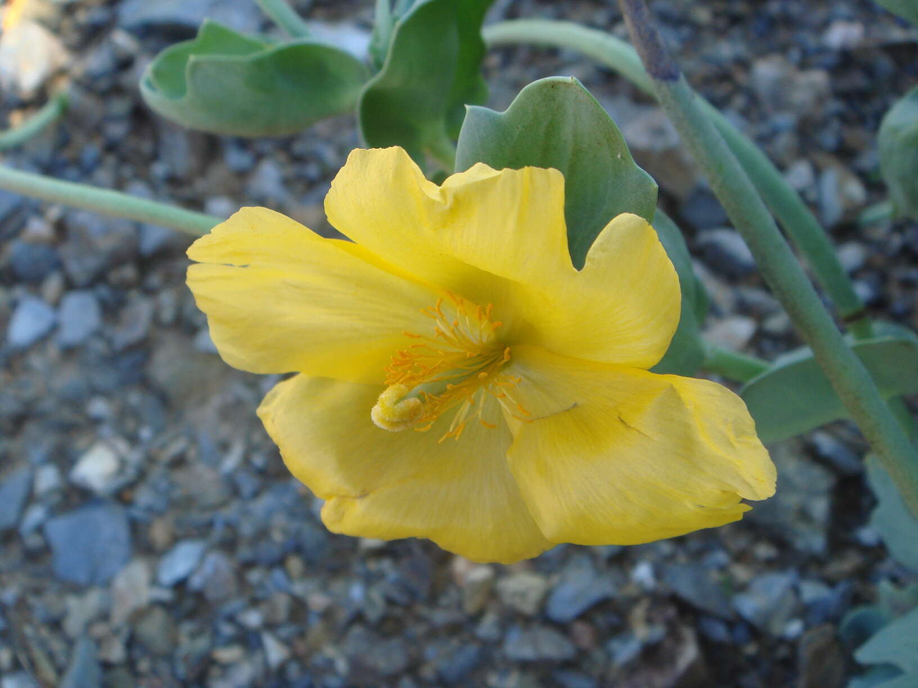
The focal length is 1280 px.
What is the longest dimension of the yellow flower? [cm] No need to be exact. Tell me briefly. 7 cm.
So how far away from us is the pebble at pixel column 89, row 543 in this picture? [cm] No need to be exact. Tell me briefly. It's 21 cm away.
What is the depth value of the green stem at pixel column 736, row 140? [cm] No need to be exact. Tell me briefly. About 17 cm from the camera.
Sanity check: how long is the yellow petal at pixel column 515, row 255 really? [cm] No need to be exact. Tell me briefly. close to 4 cm
distance from camera to the gray stone at pixel column 797, row 500? [cm] No need to be exact. Tell me briefly. I'd estimate 21 cm.
